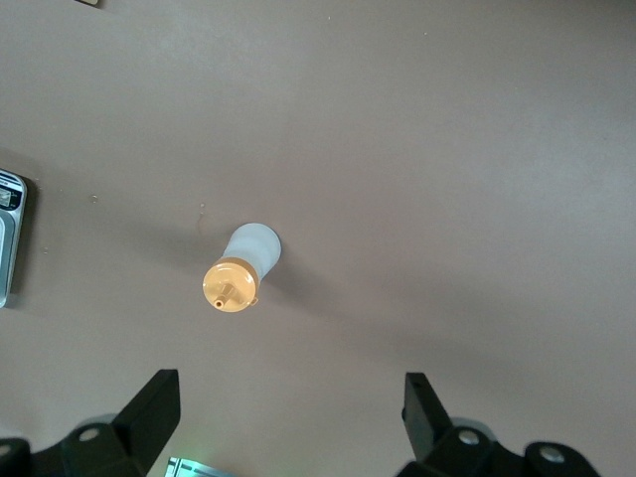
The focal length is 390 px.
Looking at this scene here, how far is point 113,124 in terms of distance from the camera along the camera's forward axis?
19.93 inches

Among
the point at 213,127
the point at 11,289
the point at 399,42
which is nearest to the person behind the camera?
the point at 399,42

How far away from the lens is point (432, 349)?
55.8 cm

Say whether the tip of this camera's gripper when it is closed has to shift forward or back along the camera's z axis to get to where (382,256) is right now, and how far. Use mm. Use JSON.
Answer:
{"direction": "forward", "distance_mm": 366}

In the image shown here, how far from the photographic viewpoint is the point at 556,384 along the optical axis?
562 mm

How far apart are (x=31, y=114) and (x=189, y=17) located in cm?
25.1

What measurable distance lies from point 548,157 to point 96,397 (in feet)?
2.457

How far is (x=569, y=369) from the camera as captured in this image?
1.822ft

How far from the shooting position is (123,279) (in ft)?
1.826

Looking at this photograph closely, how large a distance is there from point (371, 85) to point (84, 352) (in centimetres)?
57.2

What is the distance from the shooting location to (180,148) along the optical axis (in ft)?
1.671

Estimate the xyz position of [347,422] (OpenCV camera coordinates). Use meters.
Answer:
(0.042, 0.284, 0.594)

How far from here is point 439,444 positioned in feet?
0.339

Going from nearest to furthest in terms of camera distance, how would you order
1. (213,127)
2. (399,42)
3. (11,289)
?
(399,42), (213,127), (11,289)

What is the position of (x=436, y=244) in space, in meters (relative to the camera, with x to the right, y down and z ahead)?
(0.158, 0.007, 0.523)

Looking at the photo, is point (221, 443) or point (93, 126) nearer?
point (93, 126)

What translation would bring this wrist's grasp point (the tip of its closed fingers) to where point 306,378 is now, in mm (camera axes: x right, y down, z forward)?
(-10, 148, 415)

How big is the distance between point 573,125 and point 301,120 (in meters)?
0.344

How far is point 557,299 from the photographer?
0.532 metres

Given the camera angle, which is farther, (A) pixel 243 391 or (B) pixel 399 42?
(A) pixel 243 391

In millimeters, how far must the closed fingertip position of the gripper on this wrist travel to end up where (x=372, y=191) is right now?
376

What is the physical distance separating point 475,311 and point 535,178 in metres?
0.196

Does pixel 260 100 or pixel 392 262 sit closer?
pixel 260 100

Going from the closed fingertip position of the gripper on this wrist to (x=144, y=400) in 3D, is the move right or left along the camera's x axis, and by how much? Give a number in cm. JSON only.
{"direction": "left", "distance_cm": 4.6}

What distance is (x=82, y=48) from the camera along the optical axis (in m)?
0.486

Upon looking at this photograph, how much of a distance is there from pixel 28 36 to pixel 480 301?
691 mm

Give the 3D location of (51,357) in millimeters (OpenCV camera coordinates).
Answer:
(-419, 182, 592)
